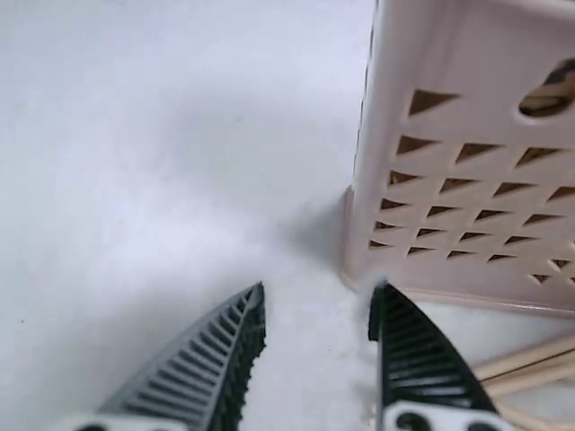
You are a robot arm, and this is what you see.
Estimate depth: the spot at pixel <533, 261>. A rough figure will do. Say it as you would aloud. One hundred fifty-one millimetres.
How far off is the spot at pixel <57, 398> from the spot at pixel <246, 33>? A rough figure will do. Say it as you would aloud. Two hundred seventy-two millimetres.
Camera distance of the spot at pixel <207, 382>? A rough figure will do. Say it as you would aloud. Eighty-six millimetres.
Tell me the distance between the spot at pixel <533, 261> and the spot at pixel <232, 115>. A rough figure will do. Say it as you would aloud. One hundred ninety-six millimetres.
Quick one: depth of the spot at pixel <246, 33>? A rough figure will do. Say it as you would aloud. Three hundred eighteen millimetres.
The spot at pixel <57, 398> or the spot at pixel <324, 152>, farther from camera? The spot at pixel <324, 152>.
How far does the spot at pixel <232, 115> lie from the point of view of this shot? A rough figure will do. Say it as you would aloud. Two hundred seventy-three millimetres.
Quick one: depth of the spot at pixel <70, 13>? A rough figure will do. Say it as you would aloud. Three hundred forty-five millimetres.
